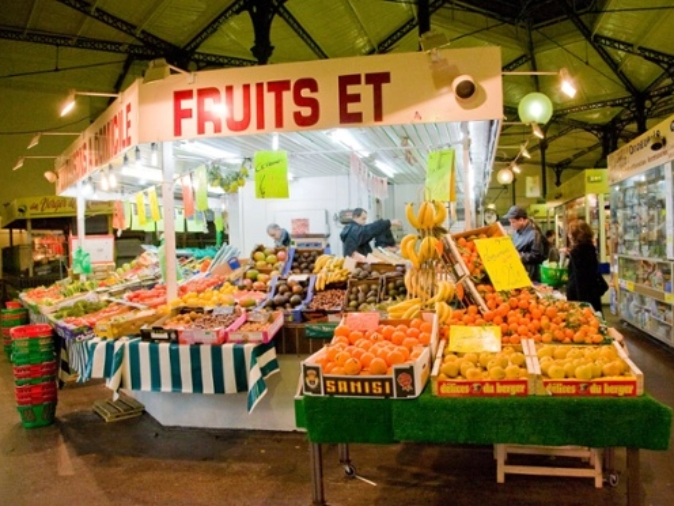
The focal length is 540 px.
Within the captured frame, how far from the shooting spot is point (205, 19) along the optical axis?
1283cm

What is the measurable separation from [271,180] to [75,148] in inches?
189

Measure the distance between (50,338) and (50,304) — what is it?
91.0 inches

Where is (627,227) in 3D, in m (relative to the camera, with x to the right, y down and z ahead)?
(5.26, -0.46, 9.50)

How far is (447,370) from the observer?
301 centimetres

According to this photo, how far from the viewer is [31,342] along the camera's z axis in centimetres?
563

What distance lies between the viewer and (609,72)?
15.0m

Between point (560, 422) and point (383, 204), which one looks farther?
point (383, 204)

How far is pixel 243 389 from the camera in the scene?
4.47 metres

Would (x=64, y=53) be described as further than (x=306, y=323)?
Yes

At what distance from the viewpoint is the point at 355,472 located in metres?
3.98

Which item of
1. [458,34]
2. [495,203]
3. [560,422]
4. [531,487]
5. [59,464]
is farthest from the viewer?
[495,203]

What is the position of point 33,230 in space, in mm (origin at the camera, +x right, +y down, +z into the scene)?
(-9824, -728, 18120)

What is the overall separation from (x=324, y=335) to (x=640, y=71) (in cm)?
1413

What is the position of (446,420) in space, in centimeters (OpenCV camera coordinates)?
(58, 89, 282)

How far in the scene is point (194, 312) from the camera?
5.15 metres

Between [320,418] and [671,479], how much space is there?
8.66ft

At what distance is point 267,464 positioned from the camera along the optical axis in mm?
4262

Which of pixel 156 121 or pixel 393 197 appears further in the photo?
pixel 393 197

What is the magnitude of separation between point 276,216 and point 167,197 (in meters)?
7.20

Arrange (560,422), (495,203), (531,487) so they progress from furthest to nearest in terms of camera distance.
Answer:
(495,203) > (531,487) > (560,422)

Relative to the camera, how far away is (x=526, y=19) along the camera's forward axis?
11.6 m

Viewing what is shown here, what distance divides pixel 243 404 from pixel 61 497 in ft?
5.18
